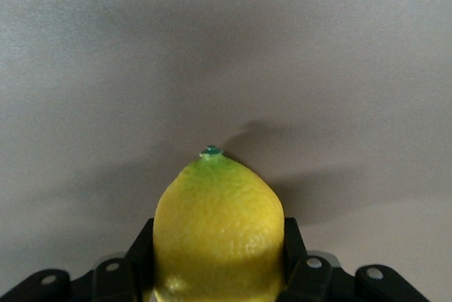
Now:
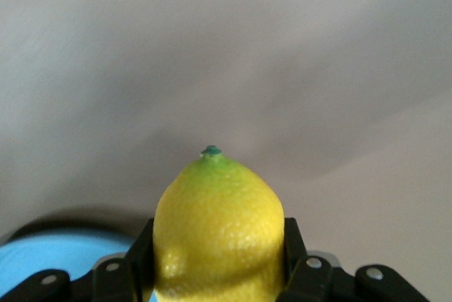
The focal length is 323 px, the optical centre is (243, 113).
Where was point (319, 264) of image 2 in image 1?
on the gripper
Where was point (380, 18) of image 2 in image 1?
[5, 253]
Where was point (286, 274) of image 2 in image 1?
on the gripper
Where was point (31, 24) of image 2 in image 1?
out of view
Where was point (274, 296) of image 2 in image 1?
moved
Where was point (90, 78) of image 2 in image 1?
out of view
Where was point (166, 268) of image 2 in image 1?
moved
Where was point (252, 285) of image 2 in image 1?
moved
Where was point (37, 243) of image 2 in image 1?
out of view
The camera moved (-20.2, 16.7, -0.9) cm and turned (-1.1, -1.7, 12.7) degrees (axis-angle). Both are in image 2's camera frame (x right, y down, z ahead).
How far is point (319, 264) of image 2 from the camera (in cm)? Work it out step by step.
Same point in image 1: it moves with the camera, so can't triangulate
Estimated depth ≈ 11.2 cm
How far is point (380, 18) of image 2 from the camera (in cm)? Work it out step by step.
Same point in image 1: (5, 253)
Lens distortion: small
With the camera's turn undone = (5, 253) rotated by (1.1, 1.7, -12.7) degrees = (56, 289)
Parallax in x = 56 − 380 = -324 px
Pixels from centre = 56 − 243 = -187 px
Depth = (focal length × move right − pixels from centre × move ahead) / parallax = (323 × (-20.2) − (-187) × (-0.9)) / (-324) = (-6524.6 − 168.3) / (-324) = -6692.9 / (-324) = 20.7 cm
